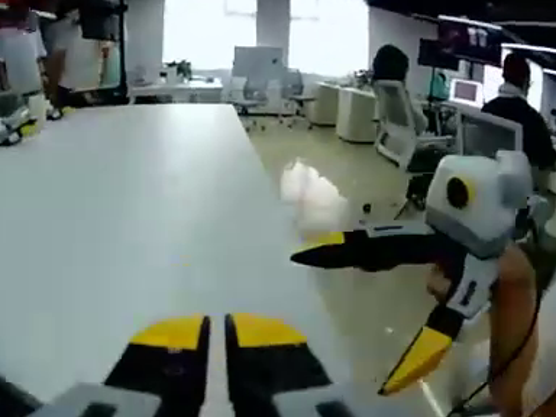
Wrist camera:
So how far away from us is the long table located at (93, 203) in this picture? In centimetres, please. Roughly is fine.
43

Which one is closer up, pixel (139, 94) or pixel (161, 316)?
pixel (161, 316)

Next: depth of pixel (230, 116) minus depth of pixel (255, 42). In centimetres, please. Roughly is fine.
-412

